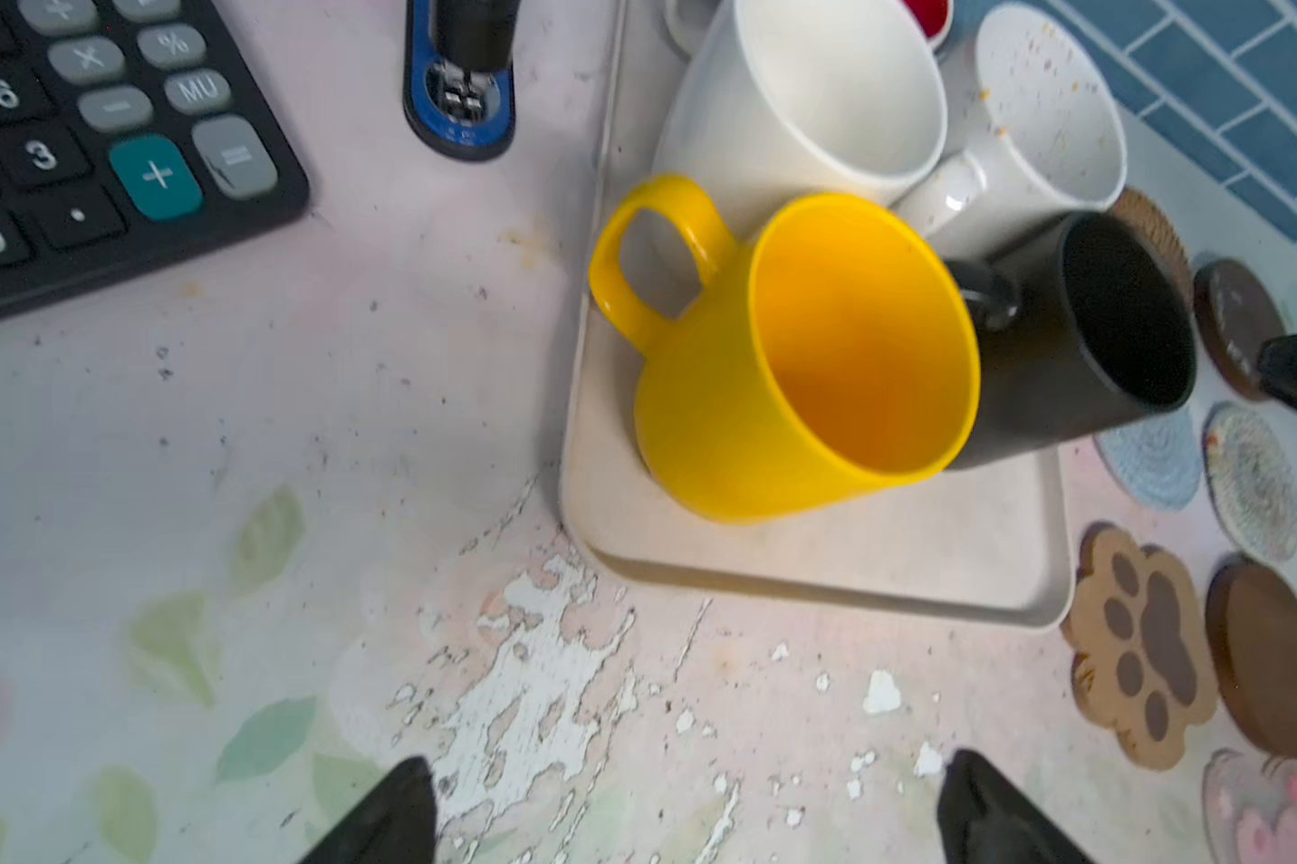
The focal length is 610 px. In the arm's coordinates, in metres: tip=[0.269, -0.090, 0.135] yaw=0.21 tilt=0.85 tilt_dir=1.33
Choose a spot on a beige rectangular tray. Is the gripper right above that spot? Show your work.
Beige rectangular tray: pixel (953, 545)
Spot straight below the gripper: (507, 694)
Offset right in the picture ~ 0.211 m
Offset up in the picture ~ 0.052 m
Picture right, in the arm's axes = (cos(yaw), sin(yaw)) = (cos(0.21), sin(0.21)) = (0.978, 0.208)
Picture up, in the arm's axes = (-sin(yaw), cos(yaw)) = (-0.208, 0.978)
Move = offset right * picture right + offset up * picture up = 0.211 * (0.978, 0.208) + 0.052 * (-0.208, 0.978) = (0.196, 0.095) m
Goal = tip + move = (0.269, -0.090) + (0.196, 0.095) = (0.465, 0.005) m
Distance to move = sqrt(0.196**2 + 0.095**2) = 0.218 m
Lined up (within 0.02 m)? 0.218 >= 0.02, so no
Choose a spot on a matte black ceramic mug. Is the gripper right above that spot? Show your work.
Matte black ceramic mug: pixel (1103, 387)
Spot straight below the gripper: (507, 694)
Offset right in the picture ~ 0.182 m
Offset up in the picture ~ 0.095 m
Picture right, in the arm's axes = (cos(yaw), sin(yaw)) = (cos(0.21), sin(0.21)) = (0.978, 0.208)
Picture up, in the arm's axes = (-sin(yaw), cos(yaw)) = (-0.208, 0.978)
Move = offset right * picture right + offset up * picture up = 0.182 * (0.978, 0.208) + 0.095 * (-0.208, 0.978) = (0.158, 0.131) m
Goal = tip + move = (0.269, -0.090) + (0.158, 0.131) = (0.427, 0.041) m
Distance to move = sqrt(0.158**2 + 0.131**2) = 0.205 m
Lined up (within 0.02 m)? 0.205 >= 0.02, so no
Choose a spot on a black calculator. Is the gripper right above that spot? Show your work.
Black calculator: pixel (65, 145)
Spot straight below the gripper: (507, 694)
Offset right in the picture ~ -0.136 m
Offset up in the picture ~ 0.145 m
Picture right, in the arm's axes = (cos(yaw), sin(yaw)) = (cos(0.21), sin(0.21)) = (0.978, 0.208)
Picture up, in the arm's axes = (-sin(yaw), cos(yaw)) = (-0.208, 0.978)
Move = offset right * picture right + offset up * picture up = -0.136 * (0.978, 0.208) + 0.145 * (-0.208, 0.978) = (-0.163, 0.114) m
Goal = tip + move = (0.269, -0.090) + (-0.163, 0.114) = (0.106, 0.024) m
Distance to move = sqrt((-0.163)**2 + 0.114**2) = 0.199 m
Lined up (within 0.02 m)? 0.199 >= 0.02, so no
